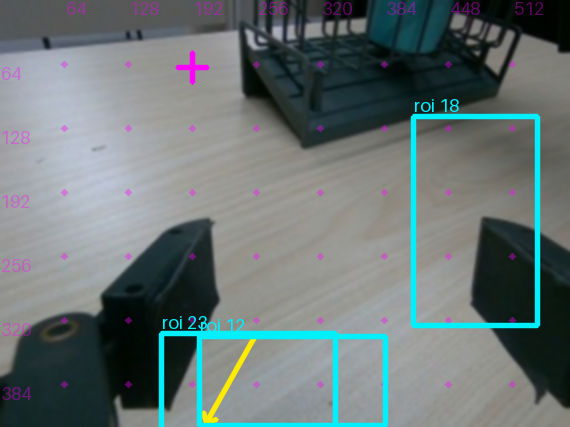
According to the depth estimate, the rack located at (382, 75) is 31.7 cm from the camera.
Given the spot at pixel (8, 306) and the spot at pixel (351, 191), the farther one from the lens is the spot at pixel (351, 191).
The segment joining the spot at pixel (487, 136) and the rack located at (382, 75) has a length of 10.0 cm.
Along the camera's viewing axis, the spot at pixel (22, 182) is 22.9 cm out.
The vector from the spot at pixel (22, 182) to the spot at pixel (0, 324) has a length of 9.9 cm.
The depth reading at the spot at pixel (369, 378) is 14.8 cm.
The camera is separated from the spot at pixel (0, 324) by 16.0 cm.
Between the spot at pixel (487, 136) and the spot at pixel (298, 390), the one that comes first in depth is the spot at pixel (298, 390).
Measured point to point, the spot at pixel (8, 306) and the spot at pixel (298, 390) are 12.4 cm apart.
